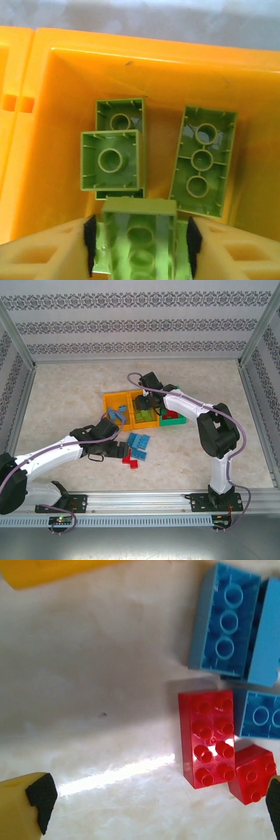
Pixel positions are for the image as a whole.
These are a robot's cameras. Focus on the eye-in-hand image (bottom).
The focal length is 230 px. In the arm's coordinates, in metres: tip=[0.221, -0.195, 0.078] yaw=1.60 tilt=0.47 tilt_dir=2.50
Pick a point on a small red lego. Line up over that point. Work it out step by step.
Small red lego: at (253, 773)
Where the gripper would land: (131, 743)
Gap right in the image ≈ 0.083 m
Gap up in the image ≈ -0.022 m
Image right, in the arm's axes = (cos(yaw), sin(yaw)) = (cos(1.60), sin(1.60)) = (-0.029, 1.000)
Image up, in the arm's axes = (-sin(yaw), cos(yaw)) = (-1.000, -0.029)
Move = gap right × image right + gap up × image up = 0.083 × (-0.029, 1.000) + (-0.022) × (-1.000, -0.029) = (0.020, 0.084) m
New position = tip + move = (0.221, -0.195) + (0.020, 0.084) = (0.241, -0.111) m
Length of the move = √(0.020² + 0.084²) = 0.086 m
Lined up already (within 0.02 m)? 0.086 ≥ 0.02, so no
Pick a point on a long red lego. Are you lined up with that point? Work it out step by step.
Long red lego: at (206, 738)
Where the gripper would land: (131, 743)
Gap right in the image ≈ 0.044 m
Gap up in the image ≈ 0.006 m
Image right, in the arm's axes = (cos(yaw), sin(yaw)) = (cos(1.60), sin(1.60)) = (-0.029, 1.000)
Image up, in the arm's axes = (-sin(yaw), cos(yaw)) = (-1.000, -0.029)
Move = gap right × image right + gap up × image up = 0.044 × (-0.029, 1.000) + 0.006 × (-1.000, -0.029) = (-0.007, 0.044) m
New position = tip + move = (0.221, -0.195) + (-0.007, 0.044) = (0.214, -0.151) m
Length of the move = √((-0.007)² + 0.044²) = 0.045 m
Lined up (within 0.02 m)? 0.045 ≥ 0.02, so no
